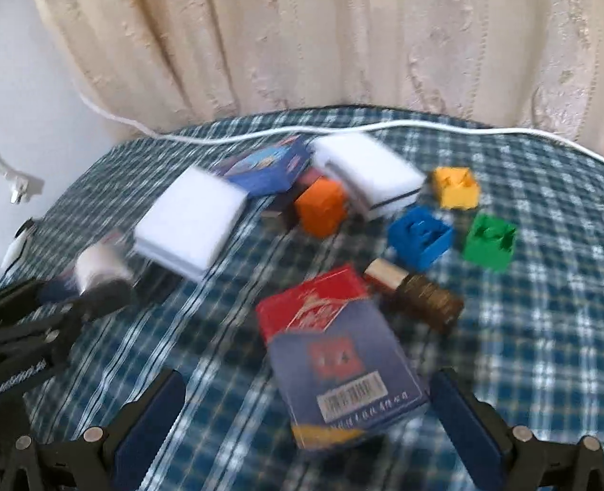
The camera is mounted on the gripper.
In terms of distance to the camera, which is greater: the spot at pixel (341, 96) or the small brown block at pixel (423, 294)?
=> the spot at pixel (341, 96)
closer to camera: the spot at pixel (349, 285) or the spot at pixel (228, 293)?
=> the spot at pixel (349, 285)
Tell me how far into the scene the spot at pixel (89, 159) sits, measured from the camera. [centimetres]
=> 55.1 cm
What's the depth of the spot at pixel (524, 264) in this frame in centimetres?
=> 16.2 cm
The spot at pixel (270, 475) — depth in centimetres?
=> 10.7 cm
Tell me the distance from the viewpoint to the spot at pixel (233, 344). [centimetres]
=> 16.5 cm
